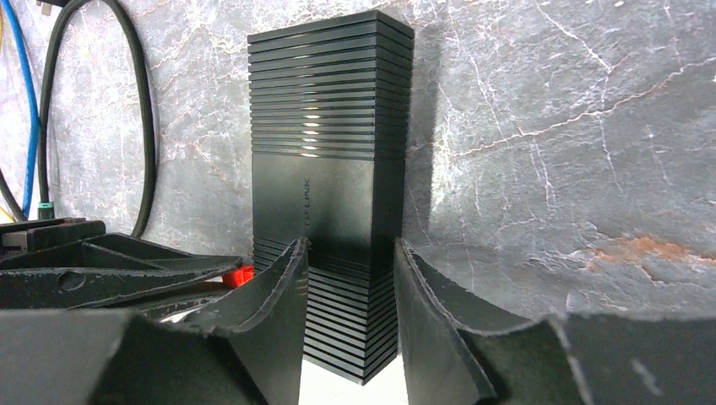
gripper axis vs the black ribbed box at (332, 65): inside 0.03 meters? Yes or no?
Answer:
no
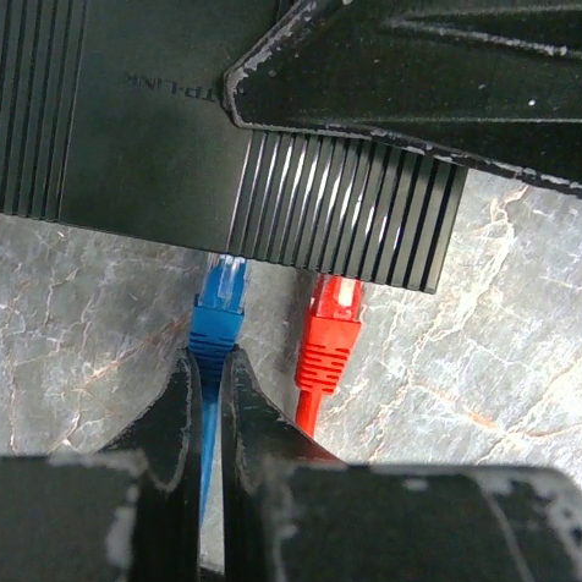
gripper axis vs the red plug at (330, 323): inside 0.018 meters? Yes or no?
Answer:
no
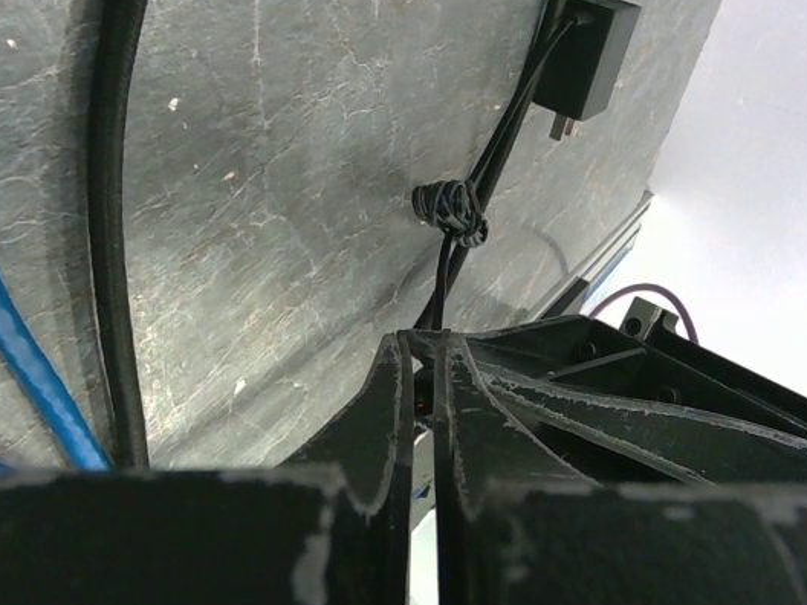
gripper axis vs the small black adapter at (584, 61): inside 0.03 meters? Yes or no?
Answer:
no
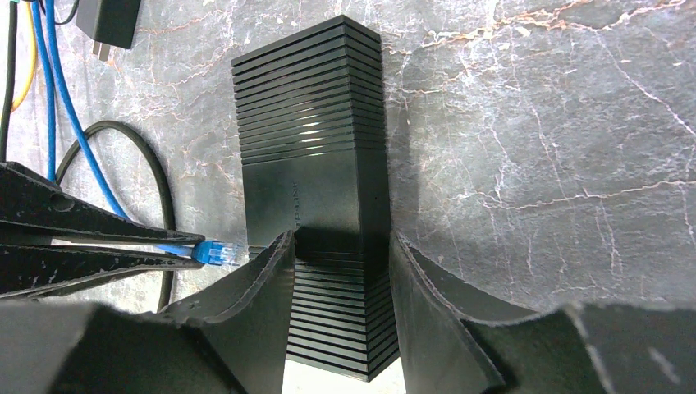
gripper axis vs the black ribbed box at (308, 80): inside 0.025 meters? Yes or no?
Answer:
no
